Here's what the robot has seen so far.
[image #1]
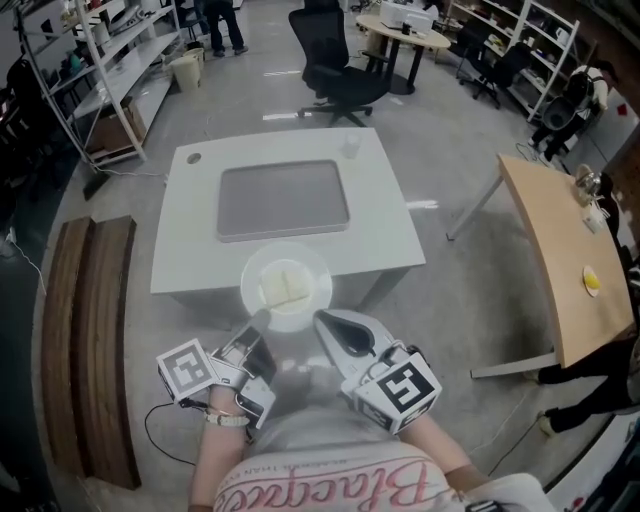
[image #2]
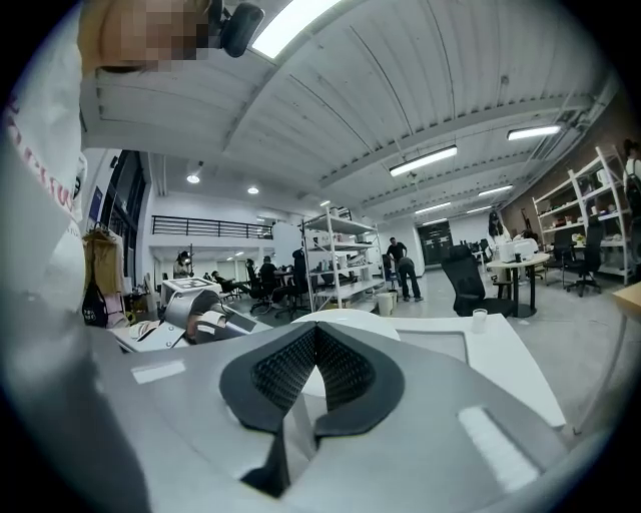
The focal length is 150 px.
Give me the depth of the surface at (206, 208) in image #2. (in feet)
15.2 ft

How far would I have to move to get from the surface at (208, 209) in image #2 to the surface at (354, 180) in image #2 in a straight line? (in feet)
17.1 ft

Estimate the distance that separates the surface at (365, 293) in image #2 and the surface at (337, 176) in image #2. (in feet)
6.3 ft

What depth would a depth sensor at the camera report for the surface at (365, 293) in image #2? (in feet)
8.1 ft

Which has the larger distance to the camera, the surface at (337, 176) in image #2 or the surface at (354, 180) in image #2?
The surface at (354, 180) in image #2

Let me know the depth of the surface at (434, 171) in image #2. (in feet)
7.1 ft

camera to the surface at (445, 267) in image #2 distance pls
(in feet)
3.7 ft

